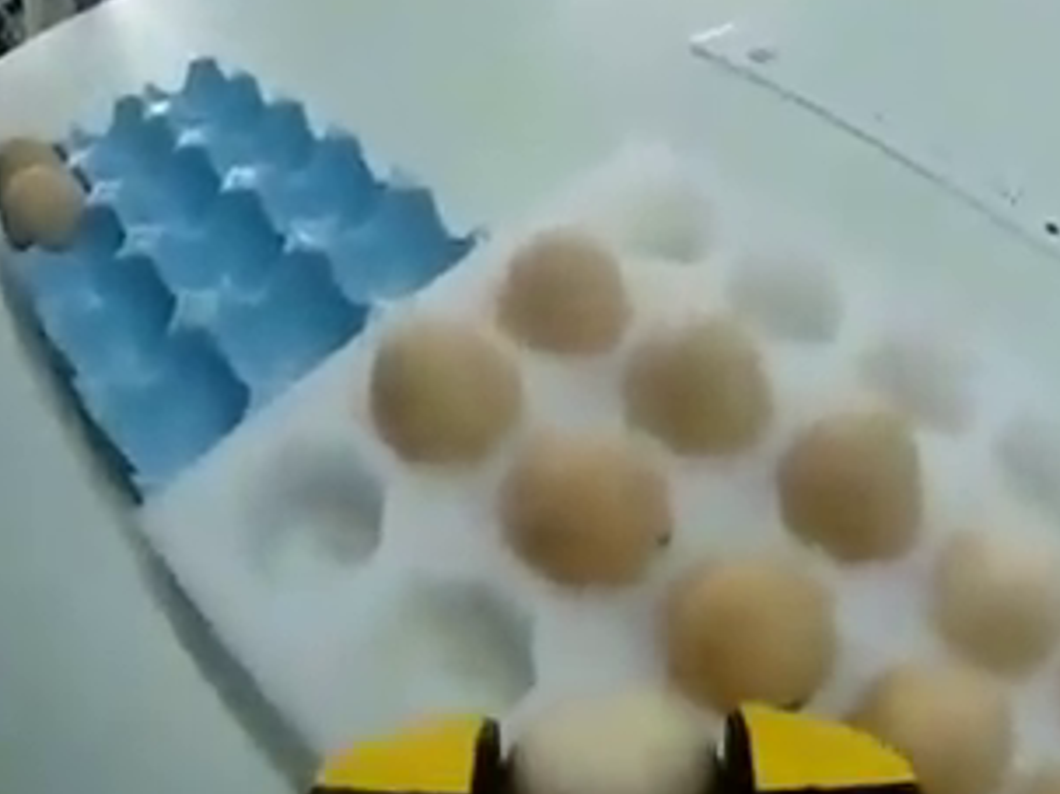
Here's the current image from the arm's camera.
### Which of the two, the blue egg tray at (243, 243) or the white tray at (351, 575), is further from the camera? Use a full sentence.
Checking the blue egg tray at (243, 243) against the white tray at (351, 575), the farther from the camera turns out to be the blue egg tray.

